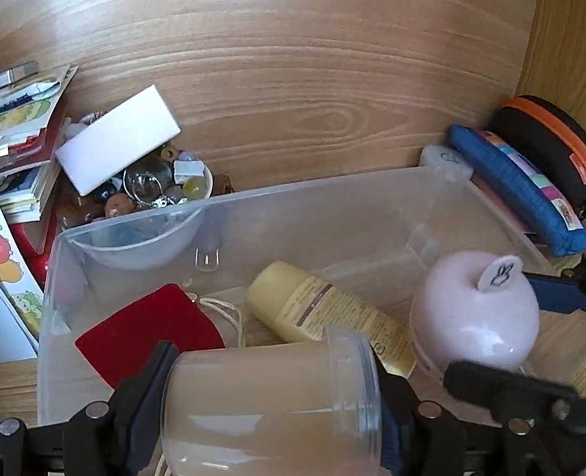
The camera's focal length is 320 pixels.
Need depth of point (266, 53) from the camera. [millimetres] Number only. 225
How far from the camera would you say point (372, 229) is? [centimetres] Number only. 22.7
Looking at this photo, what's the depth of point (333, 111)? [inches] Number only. 11.1
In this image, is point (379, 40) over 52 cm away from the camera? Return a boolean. False
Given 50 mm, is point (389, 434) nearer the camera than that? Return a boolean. False
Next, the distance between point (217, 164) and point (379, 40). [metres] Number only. 0.187
